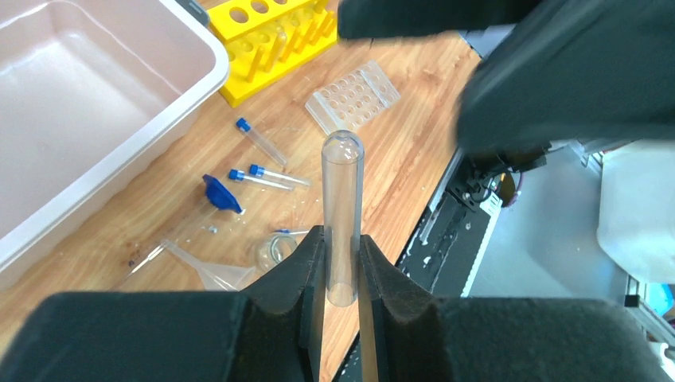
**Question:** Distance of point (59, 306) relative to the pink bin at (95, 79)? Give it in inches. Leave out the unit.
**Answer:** 18.0

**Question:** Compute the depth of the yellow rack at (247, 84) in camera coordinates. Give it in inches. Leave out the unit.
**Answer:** 17.9

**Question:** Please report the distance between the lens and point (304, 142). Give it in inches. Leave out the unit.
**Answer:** 19.1

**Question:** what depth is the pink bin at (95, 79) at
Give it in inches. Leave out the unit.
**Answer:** 15.2

